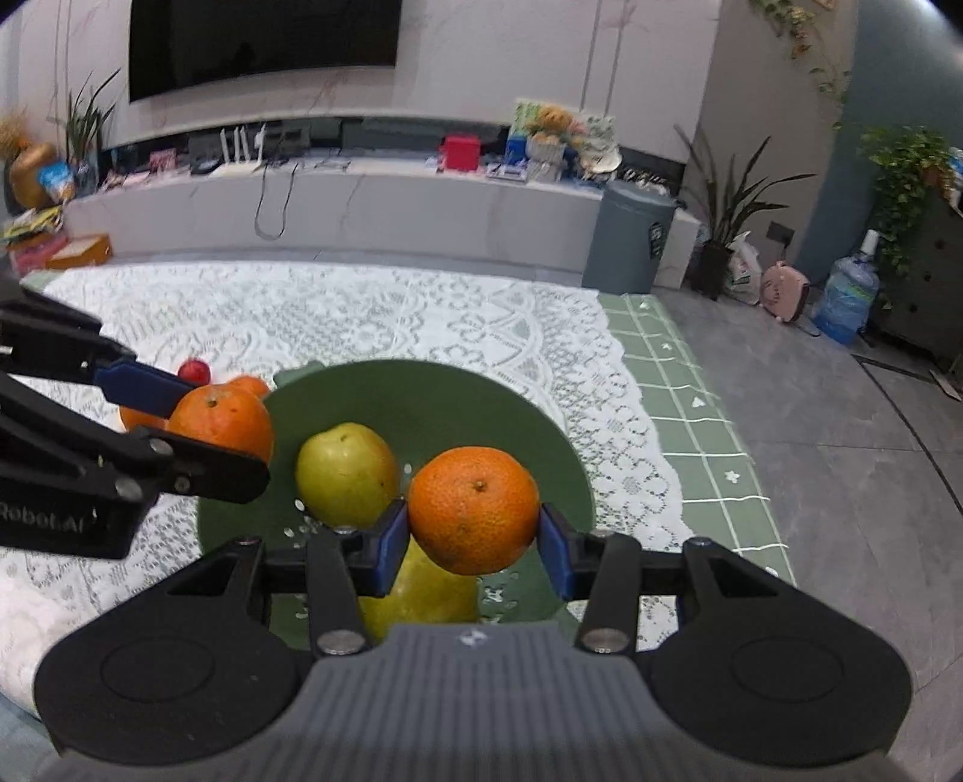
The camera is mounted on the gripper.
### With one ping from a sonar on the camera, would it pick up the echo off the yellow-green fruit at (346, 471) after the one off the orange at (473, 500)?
yes

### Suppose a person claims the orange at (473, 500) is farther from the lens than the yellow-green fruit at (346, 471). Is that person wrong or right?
wrong

